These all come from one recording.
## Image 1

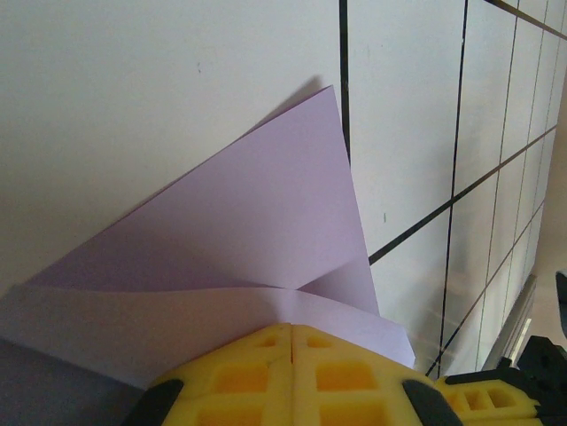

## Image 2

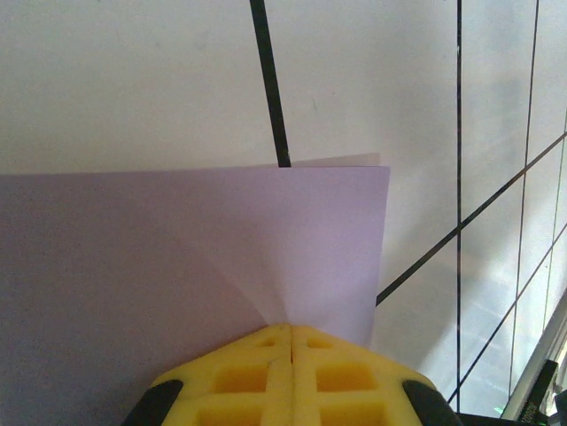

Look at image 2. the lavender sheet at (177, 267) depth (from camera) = 71 mm.
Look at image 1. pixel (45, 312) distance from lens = 53 mm.
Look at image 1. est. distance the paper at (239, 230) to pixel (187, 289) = 17 mm.
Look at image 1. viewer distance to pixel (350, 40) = 99 mm.
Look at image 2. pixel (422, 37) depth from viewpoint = 119 mm.
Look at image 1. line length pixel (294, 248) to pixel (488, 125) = 187 mm.
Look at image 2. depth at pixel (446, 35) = 129 mm.
